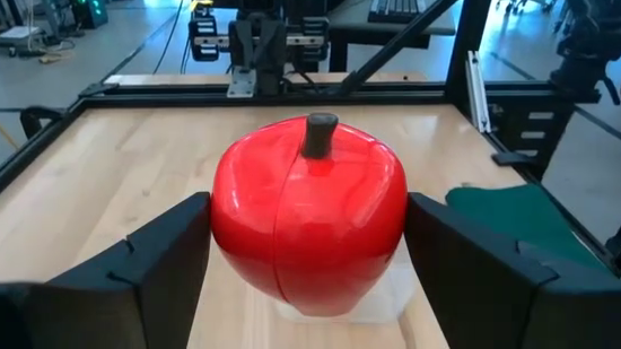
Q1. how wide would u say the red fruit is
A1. 53 millimeters.

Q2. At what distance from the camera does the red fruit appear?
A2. 90 millimeters.

